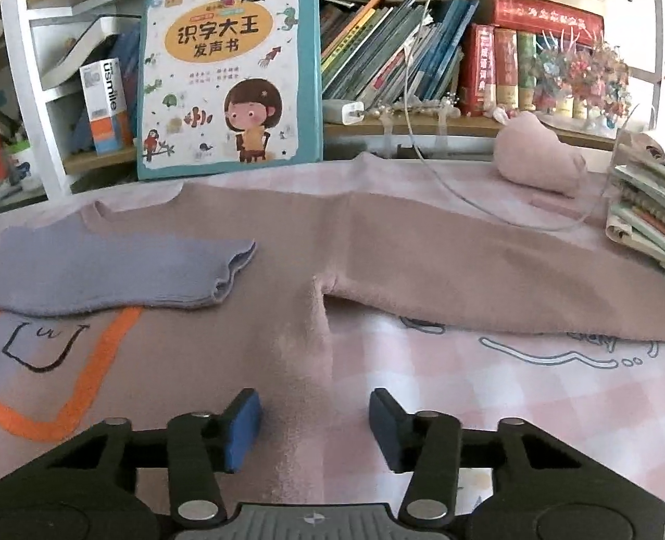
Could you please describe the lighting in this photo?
Bright, even indoor light
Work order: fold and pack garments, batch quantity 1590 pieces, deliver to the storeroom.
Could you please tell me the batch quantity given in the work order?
1590 pieces
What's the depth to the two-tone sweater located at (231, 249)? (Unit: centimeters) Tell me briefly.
It's roughly 26.6 centimetres from the lens.
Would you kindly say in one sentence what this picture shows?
A brownish-pink long-sleeved garment lies spread out on a checked cloth in front of a gripper, with books and shelves behind it.
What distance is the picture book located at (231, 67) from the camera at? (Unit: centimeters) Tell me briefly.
The depth is 42.6 centimetres.
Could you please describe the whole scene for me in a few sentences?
A two-jawed black gripper reaches in from the bottom edge over a pink and white checked cloth, where a brownish-pink top with an orange curved stripe is laid out and a bluish-grey piece of fabric lies across it. Behind it stand a large children's book with a cartoon child on the cover, shelves of books, a soft pink object and a thin white cable.
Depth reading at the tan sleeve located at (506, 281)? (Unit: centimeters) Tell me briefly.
Somewhere near 23.6 centimetres.
